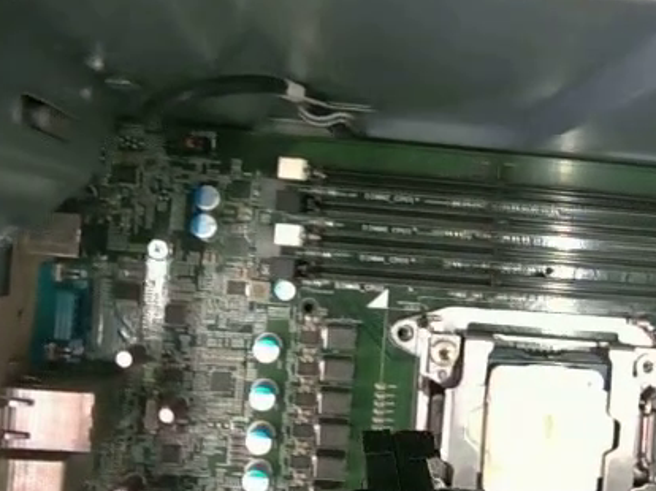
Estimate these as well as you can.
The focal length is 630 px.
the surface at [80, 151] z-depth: 148 millimeters.
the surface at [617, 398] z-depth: 204 millimeters.
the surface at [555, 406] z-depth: 203 millimeters.
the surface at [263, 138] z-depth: 207 millimeters.
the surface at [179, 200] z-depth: 207 millimeters.
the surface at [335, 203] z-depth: 205 millimeters.
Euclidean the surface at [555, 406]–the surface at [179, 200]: 139 millimeters.
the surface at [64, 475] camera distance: 180 millimeters.
